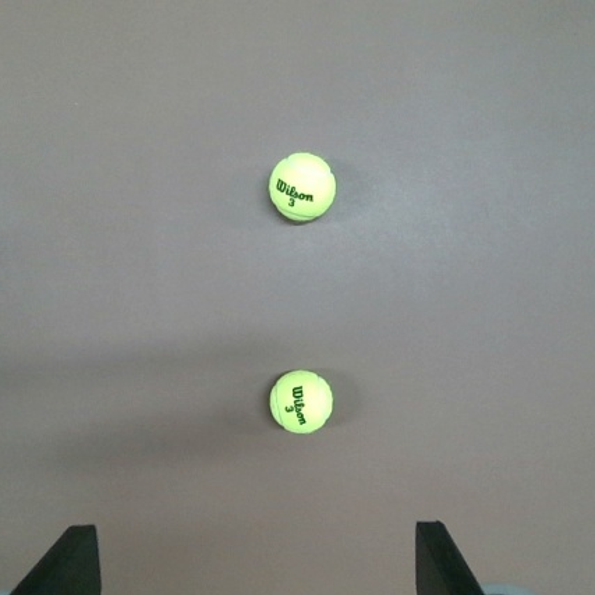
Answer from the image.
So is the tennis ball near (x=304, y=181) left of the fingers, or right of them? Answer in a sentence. Relative to the end effector, the tennis ball near (x=304, y=181) falls on the right.
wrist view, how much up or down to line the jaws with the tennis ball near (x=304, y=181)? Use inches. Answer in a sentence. The vertical component of the tennis ball near (x=304, y=181)'s offset from the gripper axis, in the wrist image, is 6.7 inches up.
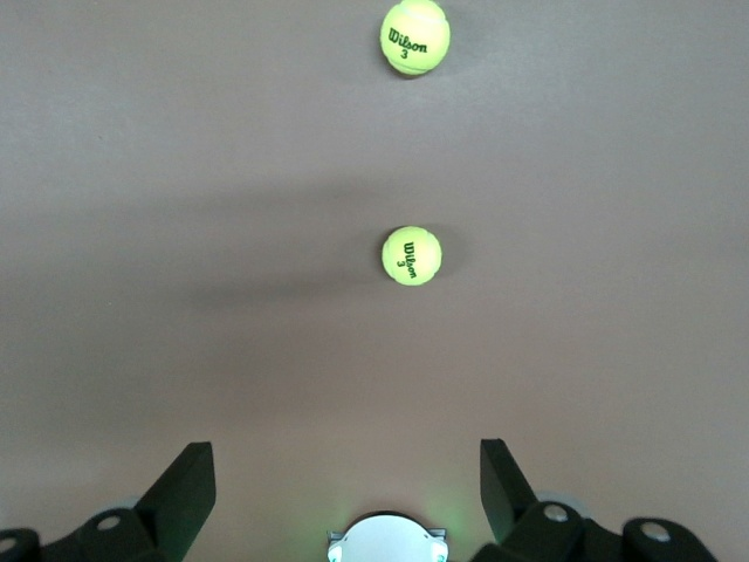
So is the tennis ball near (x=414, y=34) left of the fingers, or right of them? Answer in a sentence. Relative to the end effector, the tennis ball near (x=414, y=34) falls on the right.
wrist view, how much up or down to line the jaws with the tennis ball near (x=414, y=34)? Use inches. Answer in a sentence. The vertical component of the tennis ball near (x=414, y=34)'s offset from the gripper axis, in the wrist image, is 10.5 inches up.
